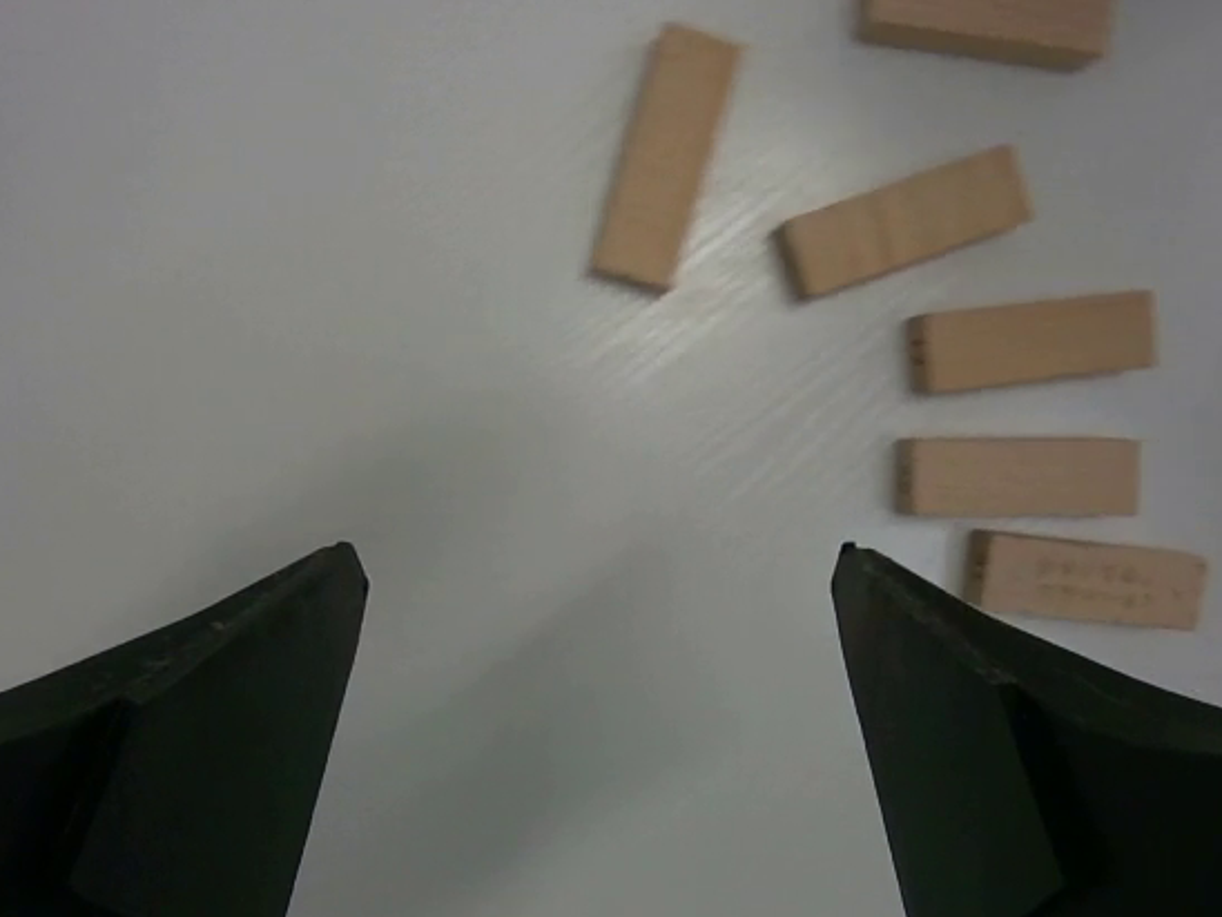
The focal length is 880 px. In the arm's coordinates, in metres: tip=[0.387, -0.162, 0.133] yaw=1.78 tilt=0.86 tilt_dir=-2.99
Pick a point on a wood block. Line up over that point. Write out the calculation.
Wood block: pixel (685, 90)
Going straight down, the gripper lands at: (584, 513)
Offset right in the image: about 0.031 m
Offset up in the image: about 0.127 m
Image right, in the arm's axes = (cos(yaw), sin(yaw)) = (cos(1.78), sin(1.78)) = (-0.208, 0.978)
Image up, in the arm's axes = (-sin(yaw), cos(yaw)) = (-0.978, -0.208)
Move = offset right * image right + offset up * image up = 0.031 * (-0.208, 0.978) + 0.127 * (-0.978, -0.208) = (-0.131, 0.004) m
New position = tip + move = (0.387, -0.162) + (-0.131, 0.004) = (0.256, -0.158) m
Distance to move = sqrt((-0.131)^2 + 0.004^2) = 0.131 m
Lined up already (within 0.02 m)? 0.131 >= 0.02, so no
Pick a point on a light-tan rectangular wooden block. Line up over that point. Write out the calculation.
Light-tan rectangular wooden block: pixel (1082, 335)
Going straight down, the gripper lands at: (584, 513)
Offset right in the image: about 0.157 m
Offset up in the image: about 0.055 m
Image right, in the arm's axes = (cos(yaw), sin(yaw)) = (cos(1.78), sin(1.78)) = (-0.208, 0.978)
Image up, in the arm's axes = (-sin(yaw), cos(yaw)) = (-0.978, -0.208)
Move = offset right * image right + offset up * image up = 0.157 * (-0.208, 0.978) + 0.055 * (-0.978, -0.208) = (-0.086, 0.142) m
New position = tip + move = (0.387, -0.162) + (-0.086, 0.142) = (0.301, -0.020) m
Distance to move = sqrt((-0.086)^2 + 0.142^2) = 0.166 m
Lined up already (within 0.02 m)? 0.166 >= 0.02, so no
